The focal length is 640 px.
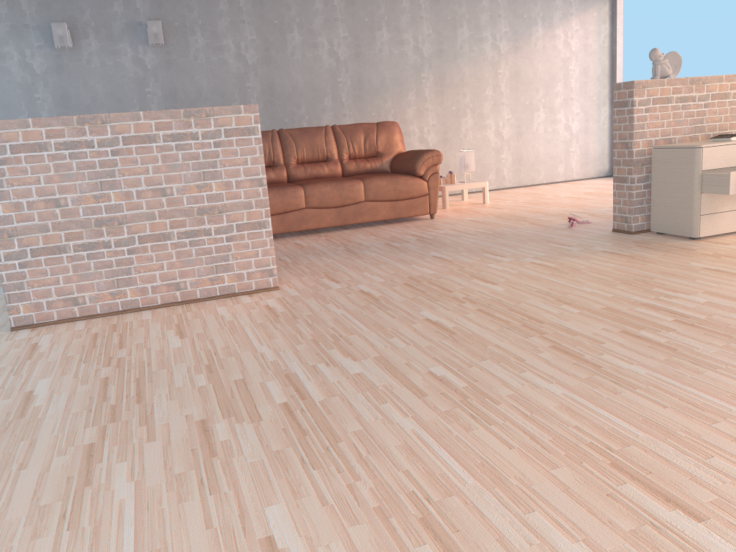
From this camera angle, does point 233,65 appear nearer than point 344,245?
No

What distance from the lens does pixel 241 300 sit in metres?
3.55

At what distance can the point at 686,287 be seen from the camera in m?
3.11

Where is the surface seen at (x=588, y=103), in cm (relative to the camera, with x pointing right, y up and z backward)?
(293, 230, -848)

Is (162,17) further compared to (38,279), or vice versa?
(162,17)

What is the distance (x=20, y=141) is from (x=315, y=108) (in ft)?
14.6

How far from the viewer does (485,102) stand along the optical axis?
7.98 m

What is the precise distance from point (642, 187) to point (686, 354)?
255 centimetres

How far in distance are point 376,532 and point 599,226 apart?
162 inches

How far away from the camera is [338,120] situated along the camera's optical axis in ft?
24.3

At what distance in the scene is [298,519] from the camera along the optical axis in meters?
1.47

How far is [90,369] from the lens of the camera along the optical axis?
2608 mm

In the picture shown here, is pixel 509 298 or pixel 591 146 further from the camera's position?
pixel 591 146

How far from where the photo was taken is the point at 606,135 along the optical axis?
8676 millimetres

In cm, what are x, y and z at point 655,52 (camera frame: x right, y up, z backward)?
(199, 155, -441)

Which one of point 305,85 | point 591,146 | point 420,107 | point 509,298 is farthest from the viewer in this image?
point 591,146

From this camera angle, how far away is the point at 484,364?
91.2 inches

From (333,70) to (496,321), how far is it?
5.23 meters

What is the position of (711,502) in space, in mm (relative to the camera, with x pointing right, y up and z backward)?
(758, -499, -1407)

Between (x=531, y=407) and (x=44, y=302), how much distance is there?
2.61 m

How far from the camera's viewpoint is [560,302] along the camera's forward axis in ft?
9.91

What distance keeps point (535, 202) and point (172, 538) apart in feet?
19.4

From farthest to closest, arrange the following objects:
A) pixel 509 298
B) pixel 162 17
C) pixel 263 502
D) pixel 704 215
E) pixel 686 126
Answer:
pixel 162 17 → pixel 686 126 → pixel 704 215 → pixel 509 298 → pixel 263 502
